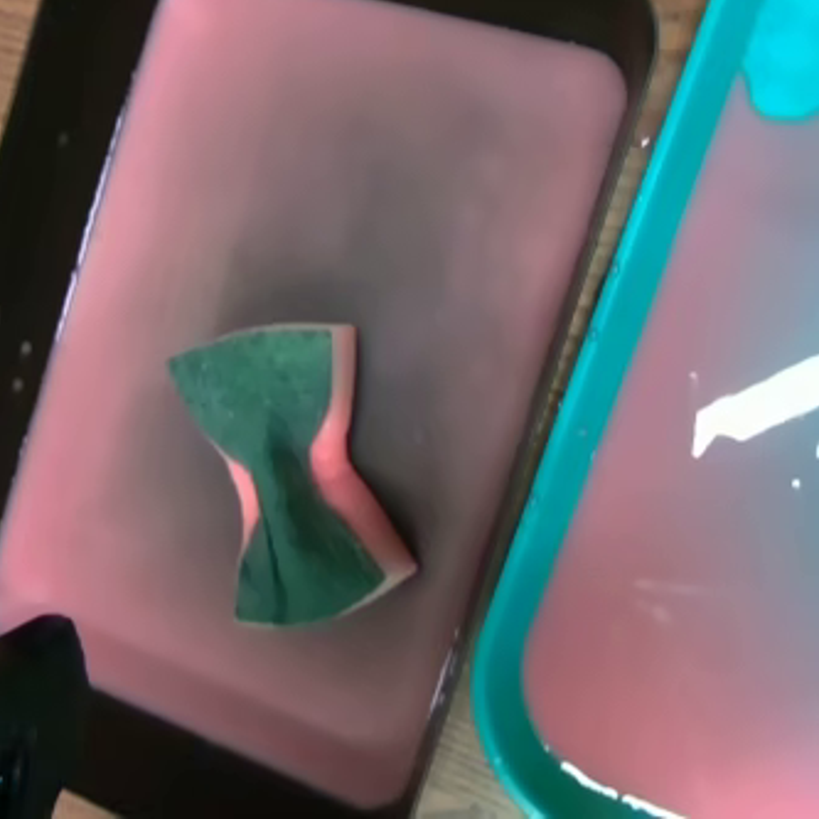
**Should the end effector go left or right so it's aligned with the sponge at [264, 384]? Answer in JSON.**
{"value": "left"}

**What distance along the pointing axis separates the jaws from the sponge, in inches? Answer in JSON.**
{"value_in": 5.4}

